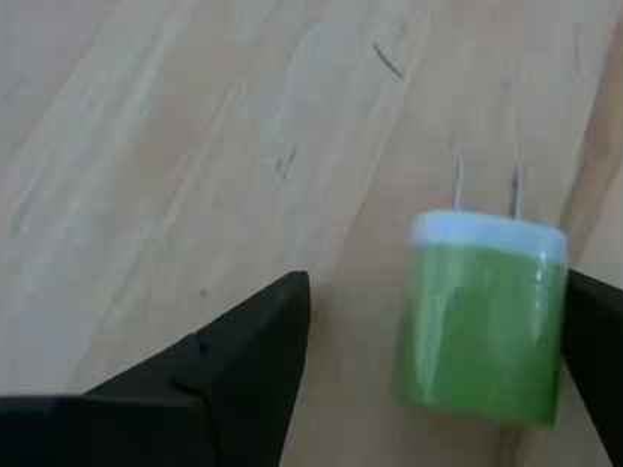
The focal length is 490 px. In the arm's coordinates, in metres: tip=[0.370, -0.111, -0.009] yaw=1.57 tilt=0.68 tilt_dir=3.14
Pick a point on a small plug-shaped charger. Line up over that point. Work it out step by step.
Small plug-shaped charger: pixel (484, 313)
Spot straight below the gripper: (428, 286)
Offset right in the picture ≈ 0.009 m
Offset up in the picture ≈ -0.007 m
Picture right, in the arm's axes = (cos(yaw), sin(yaw)) = (cos(1.57), sin(1.57)) = (0.001, 1.000)
Picture up, in the arm's axes = (-sin(yaw), cos(yaw)) = (-1.000, 0.001)
Move = offset right × picture right + offset up × picture up = 0.009 × (0.001, 1.000) + (-0.007) × (-1.000, 0.001) = (0.007, 0.009) m
New position = tip + move = (0.370, -0.111) + (0.007, 0.009) = (0.377, -0.102) m
Distance to move = √(0.007² + 0.009²) = 0.011 m
Lined up to begin with (within 0.02 m)? 0.011 < 0.02, so yes
